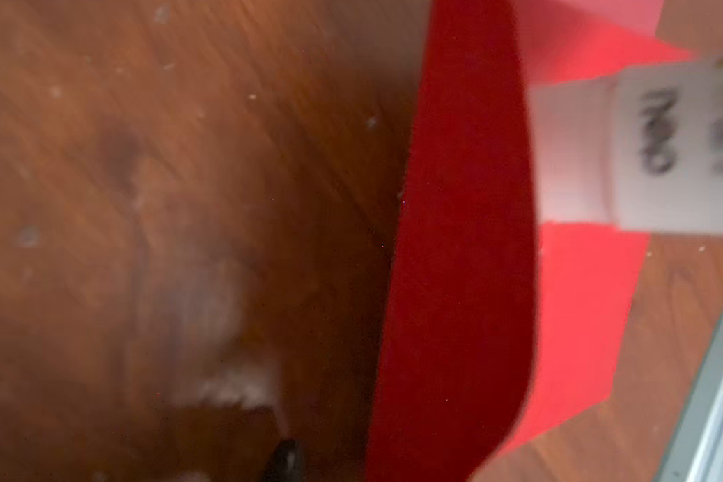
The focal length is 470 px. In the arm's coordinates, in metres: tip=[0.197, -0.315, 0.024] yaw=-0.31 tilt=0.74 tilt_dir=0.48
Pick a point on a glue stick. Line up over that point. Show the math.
Glue stick: pixel (720, 141)
Going straight down, the gripper lands at: (339, 430)
Gap right in the picture ≈ 0.018 m
Gap up in the picture ≈ 0.055 m
Picture right, in the arm's axes = (cos(yaw), sin(yaw)) = (cos(-0.31), sin(-0.31)) = (0.952, -0.305)
Picture up, in the arm's axes = (-sin(yaw), cos(yaw)) = (0.305, 0.952)
Move = gap right × picture right + gap up × picture up = 0.018 × (0.952, -0.305) + 0.055 × (0.305, 0.952) = (0.034, 0.047) m
Target = tip + move = (0.197, -0.315) + (0.034, 0.047) = (0.231, -0.268) m
Distance to move = √(0.034² + 0.047²) = 0.058 m
Lined up already (within 0.02 m)? 0.058 ≥ 0.02, so no
